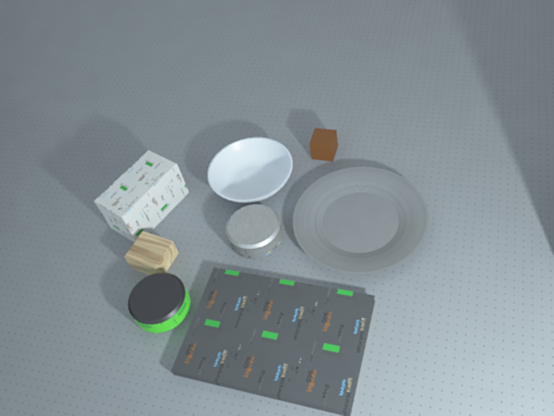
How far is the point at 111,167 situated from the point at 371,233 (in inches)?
19.59

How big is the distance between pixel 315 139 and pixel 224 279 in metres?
0.287

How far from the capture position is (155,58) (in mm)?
1252

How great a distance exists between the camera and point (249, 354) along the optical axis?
0.765 m

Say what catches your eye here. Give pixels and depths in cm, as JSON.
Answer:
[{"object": "cube", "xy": [324, 144], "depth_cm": 95.6}, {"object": "box", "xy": [142, 196], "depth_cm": 89.7}]

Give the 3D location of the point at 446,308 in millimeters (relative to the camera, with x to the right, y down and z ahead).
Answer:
(229, 136, 779)

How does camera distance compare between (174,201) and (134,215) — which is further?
(174,201)

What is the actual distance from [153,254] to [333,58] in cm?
55.4

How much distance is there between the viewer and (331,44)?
118.5 centimetres

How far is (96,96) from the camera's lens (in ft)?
3.933

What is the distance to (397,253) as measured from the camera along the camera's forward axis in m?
0.830

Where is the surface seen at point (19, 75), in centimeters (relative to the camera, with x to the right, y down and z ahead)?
(-57.8, -29.6, 129.2)

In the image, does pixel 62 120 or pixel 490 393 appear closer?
pixel 490 393

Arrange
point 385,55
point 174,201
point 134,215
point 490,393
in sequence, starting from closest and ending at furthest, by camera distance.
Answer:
1. point 490,393
2. point 134,215
3. point 174,201
4. point 385,55

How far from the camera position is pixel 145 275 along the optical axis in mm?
892

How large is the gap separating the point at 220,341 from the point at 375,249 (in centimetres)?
26.2

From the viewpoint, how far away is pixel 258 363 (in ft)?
2.480

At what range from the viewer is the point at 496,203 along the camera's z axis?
34.43 inches
